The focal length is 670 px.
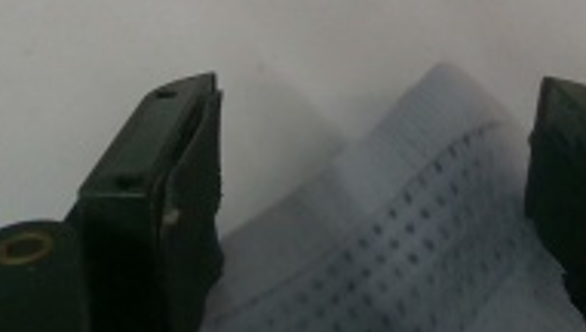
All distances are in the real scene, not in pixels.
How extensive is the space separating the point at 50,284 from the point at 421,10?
0.105 meters

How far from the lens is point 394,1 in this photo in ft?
0.473

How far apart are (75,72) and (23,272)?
90 millimetres

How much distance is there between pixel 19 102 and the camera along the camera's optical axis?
0.144m

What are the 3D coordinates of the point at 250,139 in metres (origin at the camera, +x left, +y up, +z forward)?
(0.009, 0.006, 0.137)

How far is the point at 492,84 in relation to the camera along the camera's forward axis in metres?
0.136

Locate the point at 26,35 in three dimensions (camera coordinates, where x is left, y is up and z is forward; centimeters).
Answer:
(6.0, 3.0, 14.9)

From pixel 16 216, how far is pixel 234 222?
46 millimetres

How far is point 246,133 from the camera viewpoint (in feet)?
0.450

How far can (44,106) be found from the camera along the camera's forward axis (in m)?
0.143

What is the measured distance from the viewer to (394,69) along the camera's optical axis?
0.456ft

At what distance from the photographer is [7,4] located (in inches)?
5.99

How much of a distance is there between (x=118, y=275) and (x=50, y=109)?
0.082m

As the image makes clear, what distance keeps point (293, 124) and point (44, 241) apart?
7.5 cm

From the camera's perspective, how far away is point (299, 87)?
0.458 ft

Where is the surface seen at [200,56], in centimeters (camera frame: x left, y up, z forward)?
(2.0, 2.4, 14.4)

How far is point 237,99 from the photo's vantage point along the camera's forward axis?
140 millimetres
